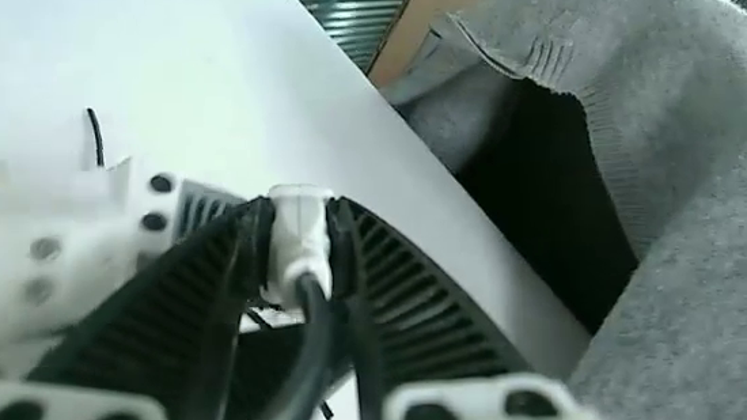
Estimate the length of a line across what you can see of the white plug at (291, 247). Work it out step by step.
Physical size: about 1.2 cm
Edge pixels: (269, 246), (330, 251)
Size in pixels = sqrt((330 - 269)^2 + (251 - 246)^2) = 61 px
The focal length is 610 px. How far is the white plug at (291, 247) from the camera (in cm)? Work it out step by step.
Depth = focal length * physical size / size in pixels = 610 * 1.2 / 61 = 12.0 cm
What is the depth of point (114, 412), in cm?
7.3
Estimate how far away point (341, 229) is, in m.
0.121
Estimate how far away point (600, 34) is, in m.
0.424
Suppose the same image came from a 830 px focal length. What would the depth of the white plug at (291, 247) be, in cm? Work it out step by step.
Depth = focal length * physical size / size in pixels = 830 * 1.2 / 61 = 16.3 cm
